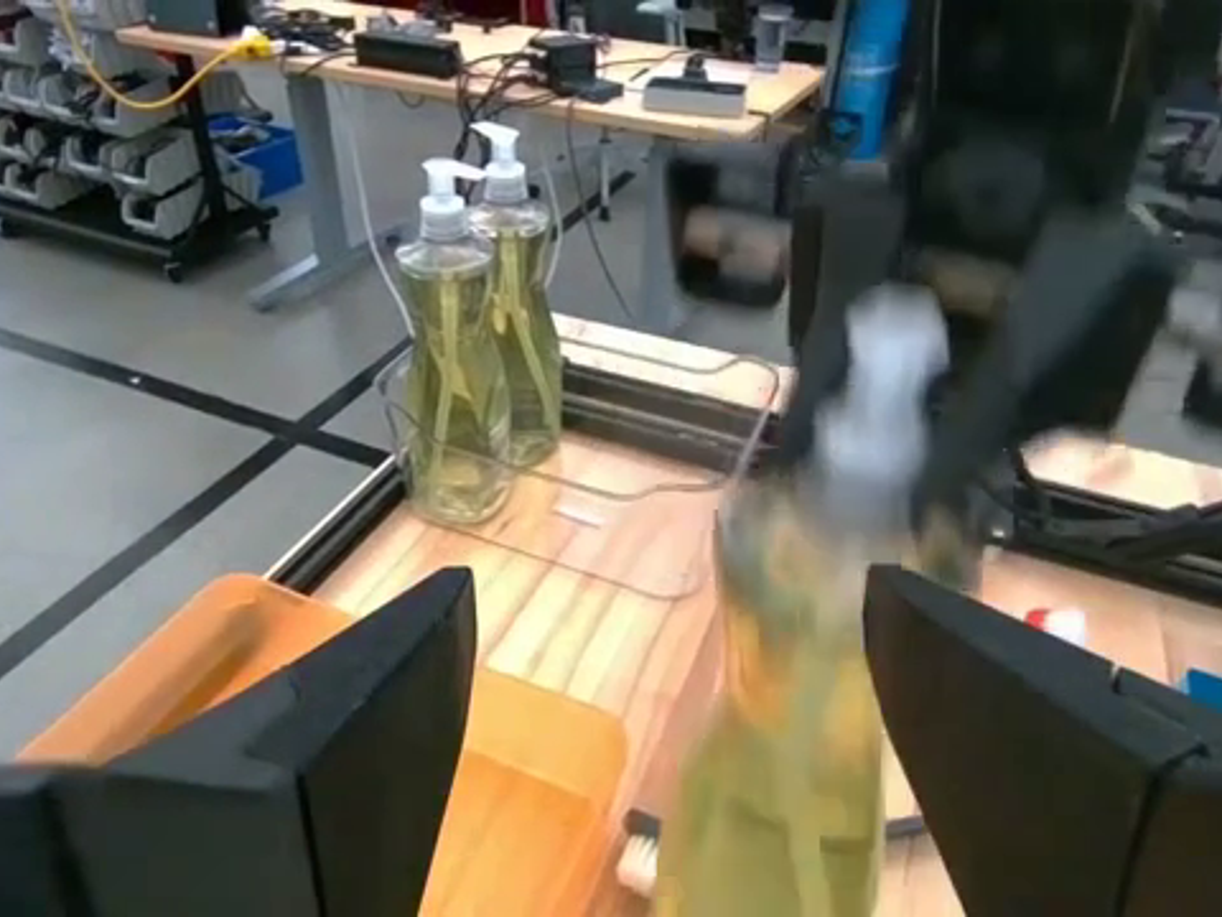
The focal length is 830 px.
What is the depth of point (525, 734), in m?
0.431
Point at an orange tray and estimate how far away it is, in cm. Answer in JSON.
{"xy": [525, 841], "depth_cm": 41.5}
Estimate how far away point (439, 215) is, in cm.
48.7
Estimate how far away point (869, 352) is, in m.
0.172
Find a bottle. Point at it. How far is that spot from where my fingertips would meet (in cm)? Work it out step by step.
Where the fingertips would meet: at (678, 610), depth ≈ 11.0 cm
Bottle: at (507, 217), depth ≈ 54.8 cm
Ahead = object depth - fingertip depth = 54.8 - 11.0 = 43.8 cm
Right of the fingertips ≈ -7.3 cm
Down from the fingertips ≈ -18.4 cm
Total distance = √(ahead² + right² + down²) = √(43.8² + (-7.3)² + (-18.4)²) = 48.1 cm
